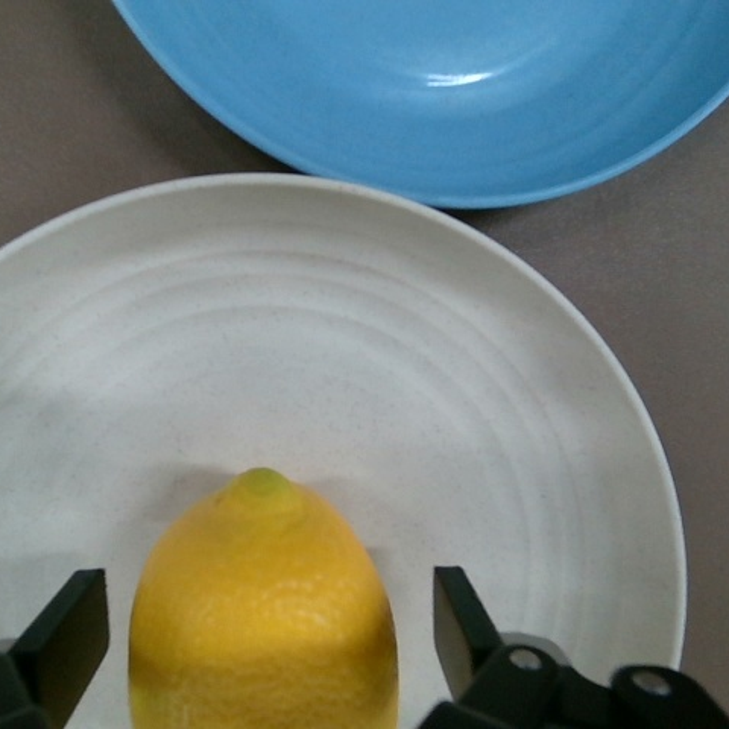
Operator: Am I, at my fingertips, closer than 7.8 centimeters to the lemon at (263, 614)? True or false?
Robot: true
